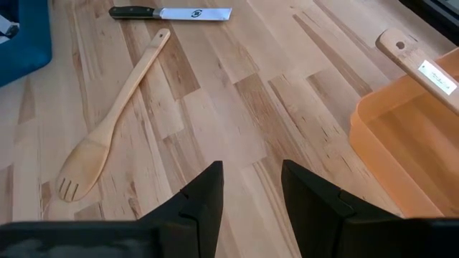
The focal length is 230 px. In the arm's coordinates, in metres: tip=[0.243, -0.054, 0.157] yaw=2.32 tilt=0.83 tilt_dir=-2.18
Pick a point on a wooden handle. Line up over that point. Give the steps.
Wooden handle: at (396, 45)
Spot straight below the gripper: (278, 209)
Error right in the picture ≈ 0.125 m
Error up in the picture ≈ 0.134 m
Picture right, in the arm's axes = (cos(yaw), sin(yaw)) = (cos(2.32), sin(2.32)) = (-0.681, 0.732)
Picture up, in the arm's axes = (-sin(yaw), cos(yaw)) = (-0.732, -0.681)
Move = error right × picture right + error up × picture up = 0.125 × (-0.681, 0.732) + 0.134 × (-0.732, -0.681) = (-0.183, 0.000) m
New position = tip + move = (0.243, -0.054) + (-0.183, 0.000) = (0.060, -0.054) m
Length of the move = √((-0.183)² + 0.000²) = 0.183 m
Already lined up (within 0.02 m)? 0.183 ≥ 0.02, so no
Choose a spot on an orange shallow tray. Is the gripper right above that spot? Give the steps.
Orange shallow tray: at (404, 125)
Spot straight below the gripper: (278, 209)
Error right in the picture ≈ 0.151 m
Error up in the picture ≈ 0.090 m
Picture right, in the arm's axes = (cos(yaw), sin(yaw)) = (cos(2.32), sin(2.32)) = (-0.681, 0.732)
Picture up, in the arm's axes = (-sin(yaw), cos(yaw)) = (-0.732, -0.681)
Move = error right × picture right + error up × picture up = 0.151 × (-0.681, 0.732) + 0.090 × (-0.732, -0.681) = (-0.169, 0.049) m
New position = tip + move = (0.243, -0.054) + (-0.169, 0.049) = (0.074, -0.005) m
Length of the move = √((-0.169)² + 0.049²) = 0.176 m
Lined up (within 0.02 m)? 0.176 ≥ 0.02, so no
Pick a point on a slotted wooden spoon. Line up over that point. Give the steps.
Slotted wooden spoon: at (84, 161)
Spot straight below the gripper: (278, 209)
Error right in the picture ≈ -0.260 m
Error up in the picture ≈ 0.066 m
Picture right, in the arm's axes = (cos(yaw), sin(yaw)) = (cos(2.32), sin(2.32)) = (-0.681, 0.732)
Picture up, in the arm's axes = (-sin(yaw), cos(yaw)) = (-0.732, -0.681)
Move = error right × picture right + error up × picture up = -0.260 × (-0.681, 0.732) + 0.066 × (-0.732, -0.681) = (0.129, -0.235) m
New position = tip + move = (0.243, -0.054) + (0.129, -0.235) = (0.372, -0.289) m
Length of the move = √(0.129² + (-0.235)²) = 0.268 m
Already lined up (within 0.02 m)? 0.268 ≥ 0.02, so no
